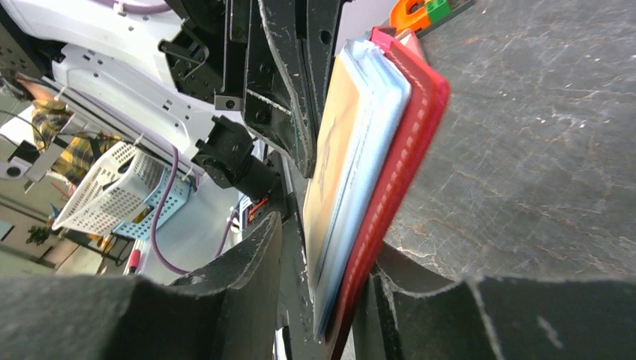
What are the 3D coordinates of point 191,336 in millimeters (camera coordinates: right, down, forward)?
(-19, 24, 49)

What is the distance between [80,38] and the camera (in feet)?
1.089

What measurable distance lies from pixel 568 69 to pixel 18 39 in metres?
0.567

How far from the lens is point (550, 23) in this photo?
360mm

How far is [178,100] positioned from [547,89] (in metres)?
0.441

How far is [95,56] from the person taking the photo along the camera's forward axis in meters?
0.394

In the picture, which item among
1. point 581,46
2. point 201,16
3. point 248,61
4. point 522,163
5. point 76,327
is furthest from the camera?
point 581,46

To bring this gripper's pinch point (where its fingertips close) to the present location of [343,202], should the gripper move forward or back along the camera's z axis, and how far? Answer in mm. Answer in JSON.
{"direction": "back", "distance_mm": 62}

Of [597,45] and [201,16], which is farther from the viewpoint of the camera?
[597,45]

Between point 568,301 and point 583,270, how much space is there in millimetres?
247

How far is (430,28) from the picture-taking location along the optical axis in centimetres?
51.7

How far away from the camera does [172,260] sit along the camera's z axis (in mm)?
688

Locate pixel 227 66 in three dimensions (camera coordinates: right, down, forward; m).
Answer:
(-0.058, -0.075, 0.211)

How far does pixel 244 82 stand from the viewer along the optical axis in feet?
0.724

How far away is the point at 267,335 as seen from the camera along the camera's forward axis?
100 mm

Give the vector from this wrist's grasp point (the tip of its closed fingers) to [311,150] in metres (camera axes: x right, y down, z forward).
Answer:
(-0.001, -0.032, 0.008)

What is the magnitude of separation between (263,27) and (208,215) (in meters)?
0.566

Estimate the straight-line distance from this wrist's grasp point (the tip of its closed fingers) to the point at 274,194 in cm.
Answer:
39.6

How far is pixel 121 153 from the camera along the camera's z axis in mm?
985

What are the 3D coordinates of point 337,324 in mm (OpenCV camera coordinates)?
(7, 45, 101)

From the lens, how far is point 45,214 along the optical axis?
4.491 m

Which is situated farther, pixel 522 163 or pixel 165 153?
pixel 165 153

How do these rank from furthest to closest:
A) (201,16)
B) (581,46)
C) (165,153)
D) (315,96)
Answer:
(165,153)
(581,46)
(201,16)
(315,96)

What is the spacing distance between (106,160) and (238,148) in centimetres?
74.7

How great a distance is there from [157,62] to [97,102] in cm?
52.8

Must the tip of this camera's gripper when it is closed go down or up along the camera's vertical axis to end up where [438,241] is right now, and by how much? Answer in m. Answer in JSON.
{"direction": "down", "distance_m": 0.040}

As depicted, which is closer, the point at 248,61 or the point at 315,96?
the point at 315,96
